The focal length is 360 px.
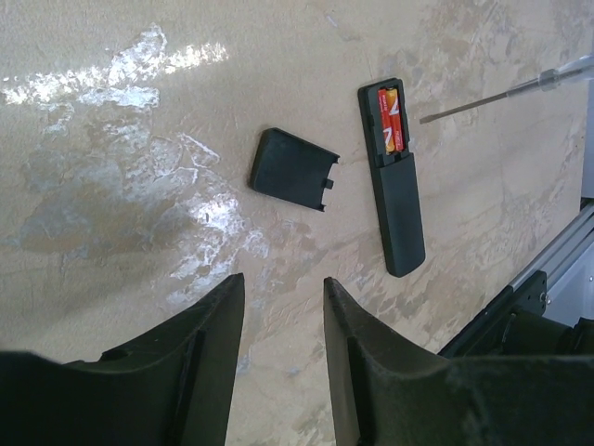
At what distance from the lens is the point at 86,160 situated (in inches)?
6.35

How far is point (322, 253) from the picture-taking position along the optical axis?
0.255 metres

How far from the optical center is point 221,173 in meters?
0.200

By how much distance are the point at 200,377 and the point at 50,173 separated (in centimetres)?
12.5

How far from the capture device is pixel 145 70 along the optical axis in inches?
6.61

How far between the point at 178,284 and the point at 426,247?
223mm

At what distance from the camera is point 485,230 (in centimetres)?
38.7

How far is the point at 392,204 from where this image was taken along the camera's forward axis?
10.75 inches

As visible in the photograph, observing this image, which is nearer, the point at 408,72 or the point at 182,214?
the point at 182,214

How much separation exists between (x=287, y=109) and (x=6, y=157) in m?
0.138

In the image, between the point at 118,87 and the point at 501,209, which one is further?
the point at 501,209

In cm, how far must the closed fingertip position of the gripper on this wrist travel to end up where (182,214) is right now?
7.7

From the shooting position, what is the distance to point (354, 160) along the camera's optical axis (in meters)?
0.255

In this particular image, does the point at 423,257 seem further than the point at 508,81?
No

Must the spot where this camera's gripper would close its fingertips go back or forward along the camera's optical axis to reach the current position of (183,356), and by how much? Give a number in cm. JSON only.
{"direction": "back", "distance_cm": 7.4}

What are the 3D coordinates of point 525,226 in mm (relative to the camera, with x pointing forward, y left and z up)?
(444, -276, 0)

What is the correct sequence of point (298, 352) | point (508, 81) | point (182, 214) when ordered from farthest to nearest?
point (508, 81) > point (298, 352) > point (182, 214)

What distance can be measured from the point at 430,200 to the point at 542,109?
0.709 feet

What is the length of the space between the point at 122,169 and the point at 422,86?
0.745 feet

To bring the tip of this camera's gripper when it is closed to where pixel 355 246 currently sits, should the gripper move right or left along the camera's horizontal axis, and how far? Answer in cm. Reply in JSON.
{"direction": "right", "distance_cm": 4.8}

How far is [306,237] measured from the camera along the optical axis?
0.802 ft

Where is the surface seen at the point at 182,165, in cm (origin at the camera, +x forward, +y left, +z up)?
(18.7, 6.2, 3.1)

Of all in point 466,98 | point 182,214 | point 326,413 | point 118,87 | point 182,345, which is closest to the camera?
point 182,345

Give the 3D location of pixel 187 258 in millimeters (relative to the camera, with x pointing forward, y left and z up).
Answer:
(198, 63, -18)

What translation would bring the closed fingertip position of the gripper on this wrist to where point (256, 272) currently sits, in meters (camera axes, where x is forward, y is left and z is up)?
(0.078, 0.021, -0.005)

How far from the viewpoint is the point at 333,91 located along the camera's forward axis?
23.4 cm

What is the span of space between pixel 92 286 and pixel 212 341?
0.112 metres
